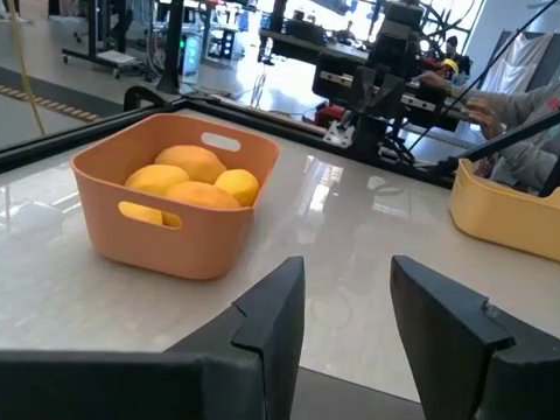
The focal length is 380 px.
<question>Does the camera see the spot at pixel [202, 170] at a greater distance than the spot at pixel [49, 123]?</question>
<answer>no</answer>
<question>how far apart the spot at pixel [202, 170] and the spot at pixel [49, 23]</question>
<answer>Going straight from the spot at pixel [202, 170] to the spot at pixel [49, 23] covers 536.3 cm.</answer>
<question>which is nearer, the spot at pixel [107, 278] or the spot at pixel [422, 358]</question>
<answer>Between the spot at pixel [422, 358] and the spot at pixel [107, 278], the nearer to the camera turns out to be the spot at pixel [422, 358].</answer>
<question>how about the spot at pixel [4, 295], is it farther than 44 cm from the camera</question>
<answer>no</answer>
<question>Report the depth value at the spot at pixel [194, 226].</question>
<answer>From the viewpoint of this photo, the spot at pixel [194, 226] is 28.5 cm away.</answer>
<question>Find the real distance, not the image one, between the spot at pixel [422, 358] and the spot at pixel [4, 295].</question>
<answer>The straight-line distance between the spot at pixel [422, 358] and the spot at pixel [4, 295] is 28.1 cm.</answer>
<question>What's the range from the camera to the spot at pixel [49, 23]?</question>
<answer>The z-distance from the camera to the spot at pixel [49, 23] is 462.1 cm.</answer>
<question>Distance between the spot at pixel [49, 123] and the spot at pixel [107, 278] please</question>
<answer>Straight-line distance, the spot at pixel [49, 123] to the spot at pixel [107, 278]: 266.0 cm.</answer>
